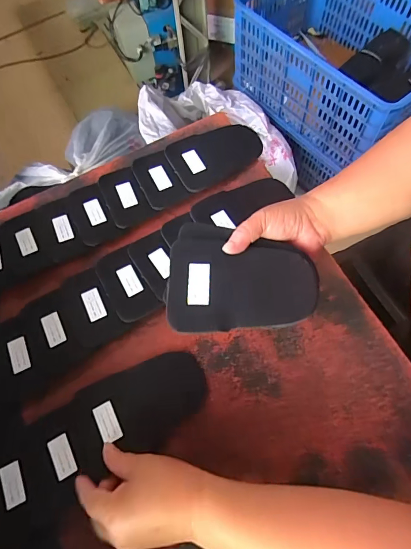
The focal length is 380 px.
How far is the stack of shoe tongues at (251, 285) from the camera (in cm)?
37.5
